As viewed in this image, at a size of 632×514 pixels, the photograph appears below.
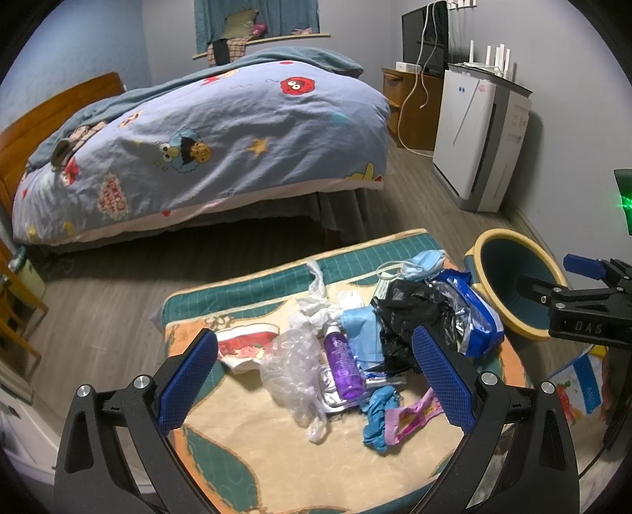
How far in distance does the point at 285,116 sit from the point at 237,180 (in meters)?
0.181

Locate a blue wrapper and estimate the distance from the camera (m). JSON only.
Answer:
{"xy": [472, 312], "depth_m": 0.282}

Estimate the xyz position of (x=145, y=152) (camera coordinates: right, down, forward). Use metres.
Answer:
(-0.461, -0.293, 0.485)

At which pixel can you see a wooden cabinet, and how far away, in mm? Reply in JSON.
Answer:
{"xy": [410, 106], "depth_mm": 1103}

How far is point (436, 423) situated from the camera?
0.229m

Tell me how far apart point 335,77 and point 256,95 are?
7.47 inches

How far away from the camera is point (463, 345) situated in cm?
26.5

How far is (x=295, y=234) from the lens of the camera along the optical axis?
81.9 centimetres

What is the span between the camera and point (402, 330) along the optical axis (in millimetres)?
262

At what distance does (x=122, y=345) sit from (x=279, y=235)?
2.156ft

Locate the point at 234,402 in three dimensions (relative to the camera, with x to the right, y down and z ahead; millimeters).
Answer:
(-107, 184, 265)

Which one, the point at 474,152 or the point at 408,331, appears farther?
the point at 474,152

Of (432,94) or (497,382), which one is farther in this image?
(432,94)

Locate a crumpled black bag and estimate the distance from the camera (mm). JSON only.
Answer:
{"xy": [407, 312], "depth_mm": 284}

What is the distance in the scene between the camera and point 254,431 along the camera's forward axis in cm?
24.0

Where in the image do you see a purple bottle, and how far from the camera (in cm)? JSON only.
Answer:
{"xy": [343, 361], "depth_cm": 27.0}

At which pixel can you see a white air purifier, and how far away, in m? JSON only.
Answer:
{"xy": [478, 138], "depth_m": 0.665}

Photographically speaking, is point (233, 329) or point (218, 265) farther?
point (218, 265)

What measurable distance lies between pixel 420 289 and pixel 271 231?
2.018 ft

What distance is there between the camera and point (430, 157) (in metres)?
1.248

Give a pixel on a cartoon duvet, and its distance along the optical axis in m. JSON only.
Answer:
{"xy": [205, 146], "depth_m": 0.486}

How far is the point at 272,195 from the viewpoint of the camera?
1.723 ft

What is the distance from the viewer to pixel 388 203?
926 millimetres
